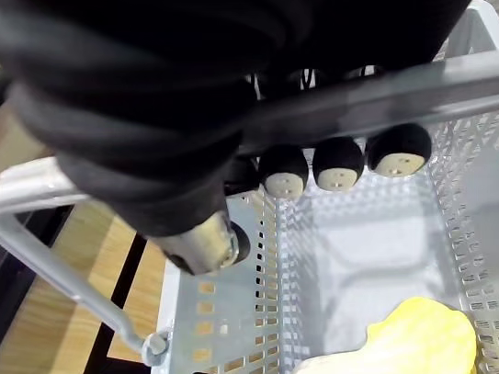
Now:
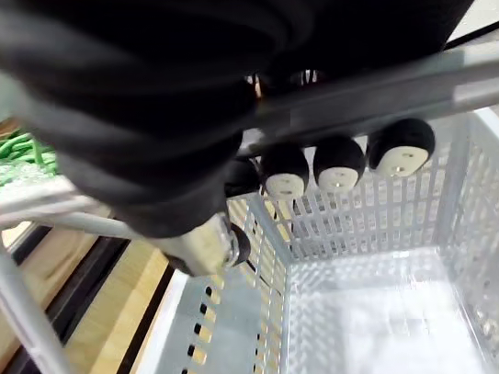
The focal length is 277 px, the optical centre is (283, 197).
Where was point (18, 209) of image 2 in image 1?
moved
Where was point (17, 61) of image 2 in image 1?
on the gripper
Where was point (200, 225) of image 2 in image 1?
on the gripper
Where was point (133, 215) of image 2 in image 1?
on the gripper
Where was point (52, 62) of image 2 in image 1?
on the gripper
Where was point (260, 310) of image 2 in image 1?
hidden
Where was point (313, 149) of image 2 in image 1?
on the gripper
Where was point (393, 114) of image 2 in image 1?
on the gripper
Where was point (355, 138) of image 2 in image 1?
on the gripper
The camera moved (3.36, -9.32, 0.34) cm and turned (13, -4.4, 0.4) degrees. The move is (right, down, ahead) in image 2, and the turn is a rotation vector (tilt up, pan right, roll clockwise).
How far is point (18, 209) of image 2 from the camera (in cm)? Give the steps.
Same point in image 1: it moved, so can't triangulate
Depth by eye ≈ 9.2 cm
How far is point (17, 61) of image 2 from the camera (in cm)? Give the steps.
Same point in image 1: it moves with the camera, so can't triangulate
Depth by eye ≈ 4.0 cm
